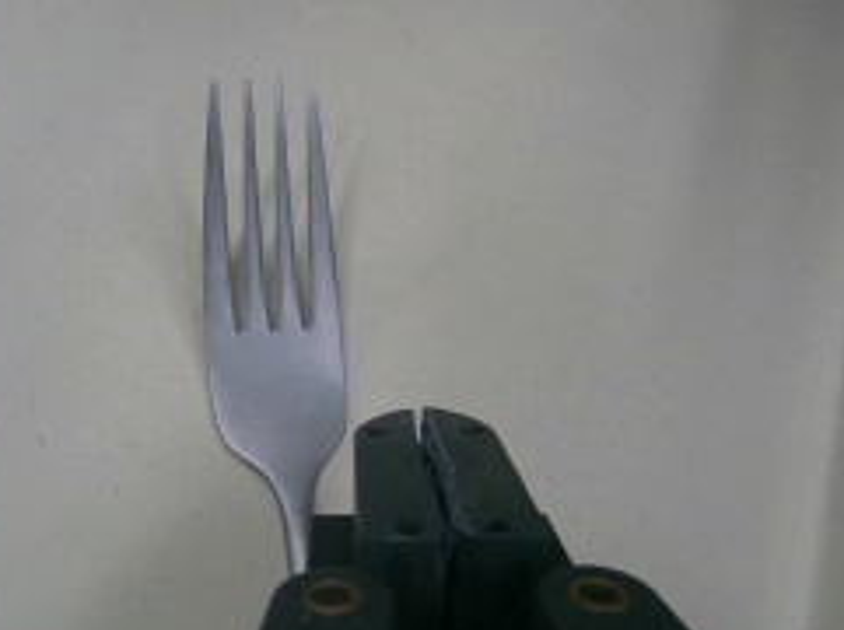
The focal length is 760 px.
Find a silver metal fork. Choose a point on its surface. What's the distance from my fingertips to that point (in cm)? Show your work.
Where the fingertips would meet: at (422, 470), depth ≈ 11.4 cm
Silver metal fork: at (274, 344), depth ≈ 13.8 cm
Ahead = object depth − fingertip depth = 13.8 − 11.4 = 2.4 cm
Right of the fingertips ≈ -2.4 cm
Down from the fingertips ≈ -2.1 cm
Straight-line distance = √(ahead² + right² + down²) = √(2.4² + (-2.4)² + (-2.1)²) = 4.0 cm
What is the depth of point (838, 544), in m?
0.144
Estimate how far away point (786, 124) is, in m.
0.182
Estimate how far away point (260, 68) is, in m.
0.158
